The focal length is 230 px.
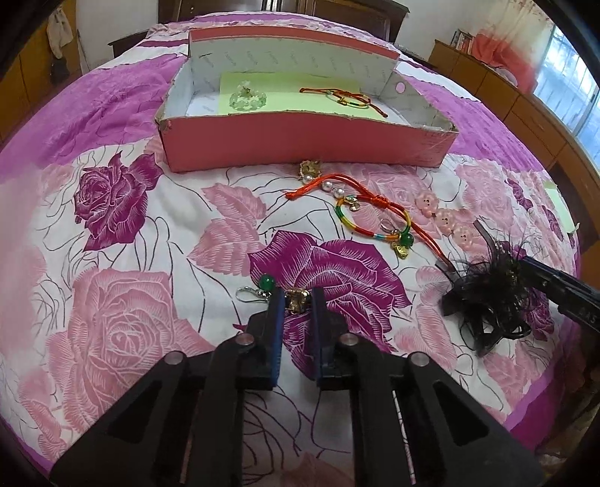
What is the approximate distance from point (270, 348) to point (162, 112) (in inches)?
6.08

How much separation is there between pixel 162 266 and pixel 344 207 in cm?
12.0

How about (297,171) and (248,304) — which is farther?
(297,171)

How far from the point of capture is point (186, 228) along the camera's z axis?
0.124m

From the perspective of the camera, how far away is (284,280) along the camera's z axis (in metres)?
0.119

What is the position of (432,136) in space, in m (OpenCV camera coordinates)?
(0.124, -0.094, 0.168)

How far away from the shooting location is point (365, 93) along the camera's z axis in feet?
0.922

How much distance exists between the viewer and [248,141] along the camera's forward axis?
143 millimetres

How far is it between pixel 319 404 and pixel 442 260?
12.6 centimetres

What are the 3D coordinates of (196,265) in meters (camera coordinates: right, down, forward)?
(-0.053, 0.014, 0.113)

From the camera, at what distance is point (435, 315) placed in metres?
0.117

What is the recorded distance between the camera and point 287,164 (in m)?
0.169

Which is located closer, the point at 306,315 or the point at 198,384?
the point at 198,384

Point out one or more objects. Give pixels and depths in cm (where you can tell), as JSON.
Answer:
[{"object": "red cord bracelet", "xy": [345, 97]}, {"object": "clear bead bracelet", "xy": [248, 97]}, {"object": "matching pearl earring", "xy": [311, 171], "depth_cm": 16.7}, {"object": "black feather clip", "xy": [484, 292], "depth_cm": 10.1}, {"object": "pink box", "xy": [300, 139], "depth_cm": 15.0}, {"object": "pink flower hair clip", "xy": [446, 217], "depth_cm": 17.2}]

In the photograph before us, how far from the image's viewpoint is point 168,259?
0.365 feet

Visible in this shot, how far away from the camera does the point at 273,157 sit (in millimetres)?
161

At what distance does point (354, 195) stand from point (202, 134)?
113 mm

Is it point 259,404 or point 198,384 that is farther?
point 259,404
